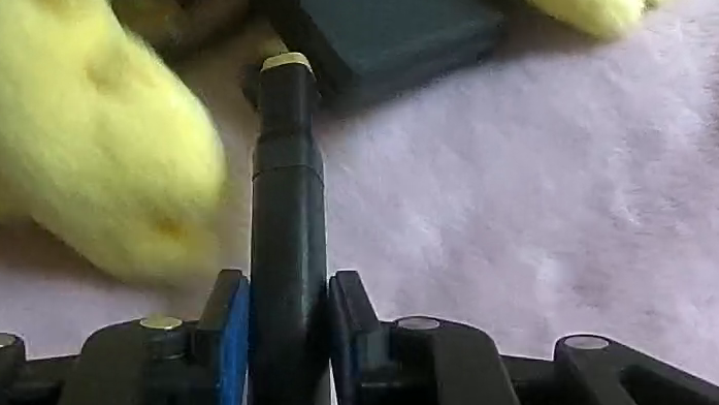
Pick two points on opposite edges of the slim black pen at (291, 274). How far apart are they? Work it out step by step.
True size ≈ 1.4 cm
Edge pixels: (249, 274), (325, 274)
Size in the image = 325 − 249 = 76 px
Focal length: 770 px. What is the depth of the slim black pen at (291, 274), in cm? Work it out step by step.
Distance = focal length × true size / size in the image = 770 × 1.4 / 76 = 14.2 cm
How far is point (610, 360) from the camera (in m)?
0.084
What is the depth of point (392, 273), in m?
0.196
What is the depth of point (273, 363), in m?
0.124
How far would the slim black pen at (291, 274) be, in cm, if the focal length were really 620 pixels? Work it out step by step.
Distance = focal length × true size / size in the image = 620 × 1.4 / 76 = 11.4 cm
